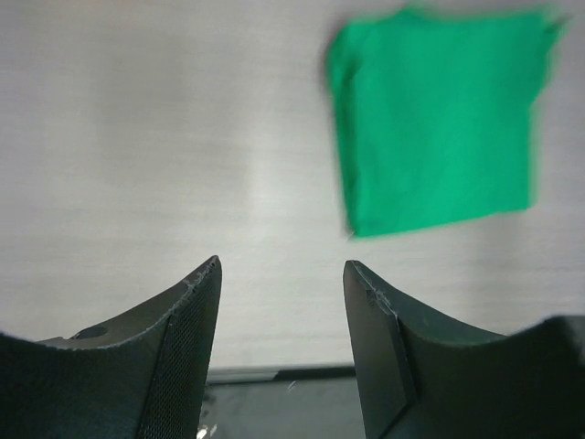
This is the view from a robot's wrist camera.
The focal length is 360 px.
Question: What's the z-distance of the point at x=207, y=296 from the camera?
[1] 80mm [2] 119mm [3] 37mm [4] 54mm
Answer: 2

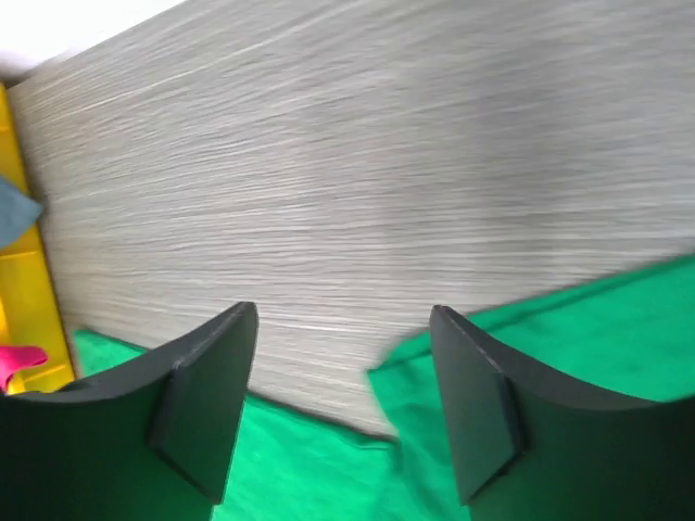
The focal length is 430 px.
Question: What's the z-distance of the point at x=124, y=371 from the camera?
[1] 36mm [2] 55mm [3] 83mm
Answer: 3

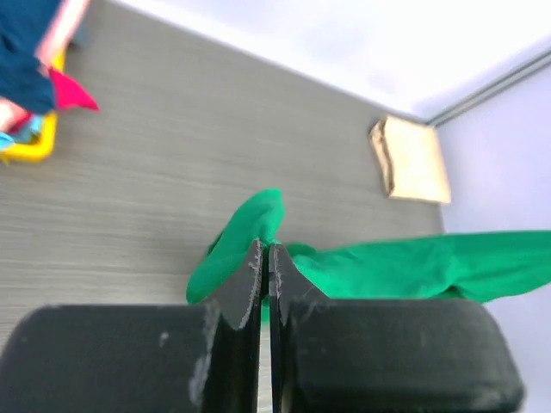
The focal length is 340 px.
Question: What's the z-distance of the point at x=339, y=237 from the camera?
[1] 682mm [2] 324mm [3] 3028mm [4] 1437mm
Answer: 1

